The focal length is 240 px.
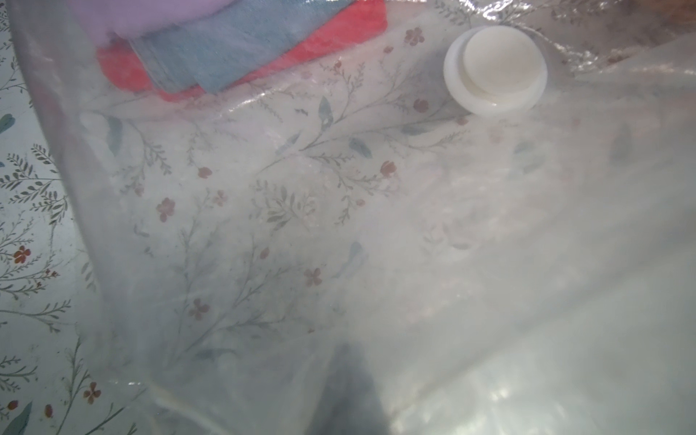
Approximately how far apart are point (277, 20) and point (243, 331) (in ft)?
0.664

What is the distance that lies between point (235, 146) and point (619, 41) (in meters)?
0.288

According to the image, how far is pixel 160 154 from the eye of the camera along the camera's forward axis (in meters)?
0.202

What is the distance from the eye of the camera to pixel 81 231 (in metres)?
0.196

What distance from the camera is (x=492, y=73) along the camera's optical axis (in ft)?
0.526

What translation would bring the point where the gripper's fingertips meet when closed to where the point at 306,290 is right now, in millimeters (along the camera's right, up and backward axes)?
(-28, 5, -67)

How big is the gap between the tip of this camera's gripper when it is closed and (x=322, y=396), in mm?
73

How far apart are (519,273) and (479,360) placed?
0.053 m

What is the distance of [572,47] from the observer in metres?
0.174

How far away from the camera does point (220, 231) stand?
0.180 meters

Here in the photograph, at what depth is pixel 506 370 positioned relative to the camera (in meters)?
0.136

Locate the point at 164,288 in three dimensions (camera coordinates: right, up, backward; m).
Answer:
(-0.133, -0.048, -0.176)

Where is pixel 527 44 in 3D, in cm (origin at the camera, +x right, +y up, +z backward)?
(12.0, 10.7, -16.2)

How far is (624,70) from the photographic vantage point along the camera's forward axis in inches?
6.50

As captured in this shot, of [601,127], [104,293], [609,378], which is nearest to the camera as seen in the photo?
[609,378]

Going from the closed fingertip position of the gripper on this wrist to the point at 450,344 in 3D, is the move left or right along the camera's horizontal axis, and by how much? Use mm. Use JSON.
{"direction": "right", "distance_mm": 60}

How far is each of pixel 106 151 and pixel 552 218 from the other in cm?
34.6

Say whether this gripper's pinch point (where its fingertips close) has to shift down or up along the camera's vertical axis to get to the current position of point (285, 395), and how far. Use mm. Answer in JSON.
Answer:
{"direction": "down", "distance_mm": 52}

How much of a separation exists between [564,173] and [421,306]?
0.401 ft

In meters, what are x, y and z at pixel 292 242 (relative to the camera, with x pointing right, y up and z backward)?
(-0.038, -0.017, -0.171)

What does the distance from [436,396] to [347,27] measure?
24.2 cm

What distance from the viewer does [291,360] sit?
0.502ft

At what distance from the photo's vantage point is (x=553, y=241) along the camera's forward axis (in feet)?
0.486

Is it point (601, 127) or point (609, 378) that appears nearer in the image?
point (609, 378)

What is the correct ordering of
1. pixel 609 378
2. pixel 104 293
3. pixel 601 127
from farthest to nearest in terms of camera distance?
pixel 104 293, pixel 601 127, pixel 609 378

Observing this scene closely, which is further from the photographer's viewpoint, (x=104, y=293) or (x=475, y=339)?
(x=104, y=293)
